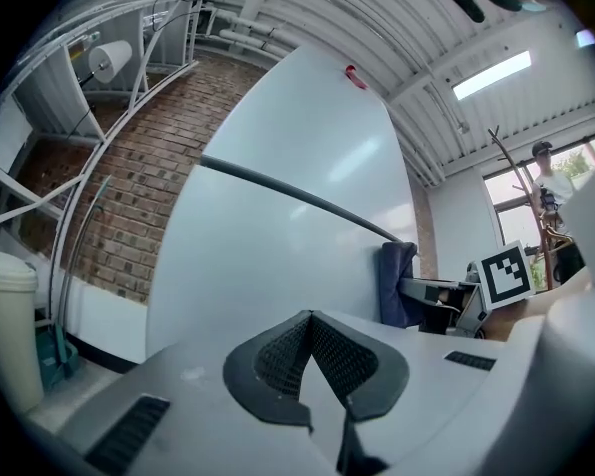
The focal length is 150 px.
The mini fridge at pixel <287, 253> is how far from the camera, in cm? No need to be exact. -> 16
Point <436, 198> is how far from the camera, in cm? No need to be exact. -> 223
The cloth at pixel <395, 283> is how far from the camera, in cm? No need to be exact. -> 21
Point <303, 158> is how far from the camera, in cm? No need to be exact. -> 20
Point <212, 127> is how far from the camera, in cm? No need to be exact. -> 76
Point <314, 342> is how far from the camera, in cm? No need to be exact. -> 10
